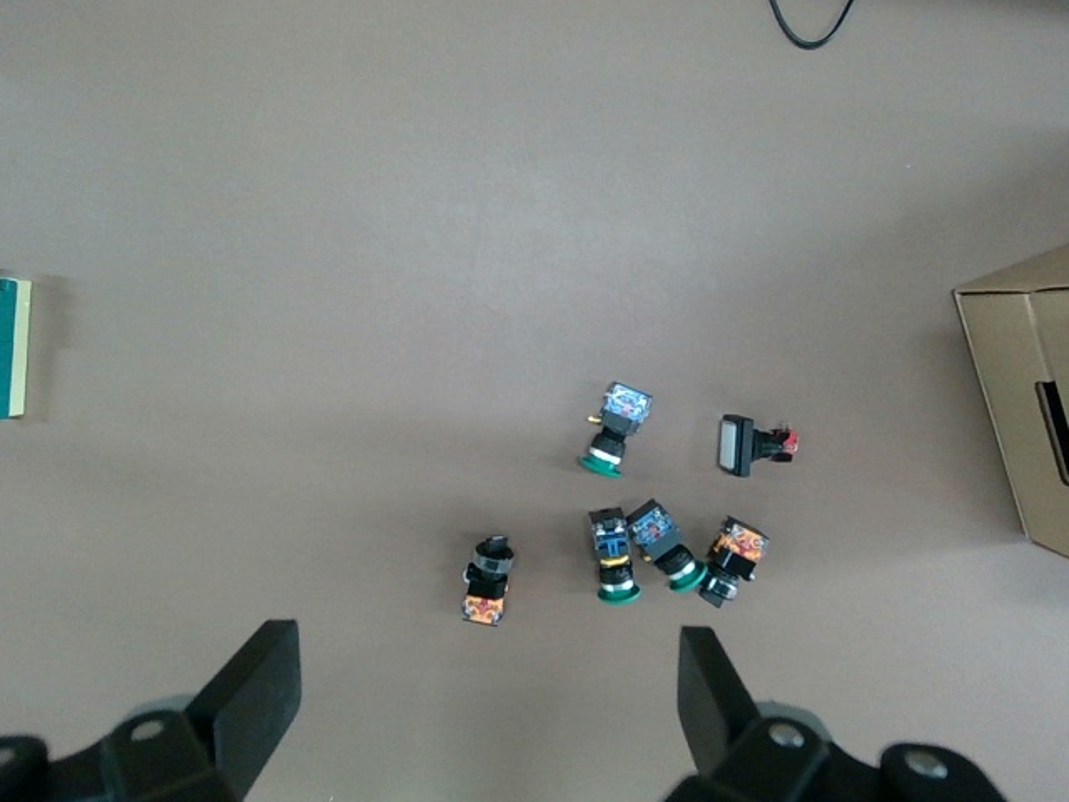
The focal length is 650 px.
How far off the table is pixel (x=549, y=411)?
0.0 inches
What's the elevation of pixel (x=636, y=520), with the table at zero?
0.9 inches
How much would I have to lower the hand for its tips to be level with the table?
16.4 inches
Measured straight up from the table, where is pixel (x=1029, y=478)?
1.4 inches
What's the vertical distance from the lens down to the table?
22.5 inches
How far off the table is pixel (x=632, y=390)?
1.0 inches
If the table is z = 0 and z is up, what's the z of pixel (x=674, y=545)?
1.1 inches
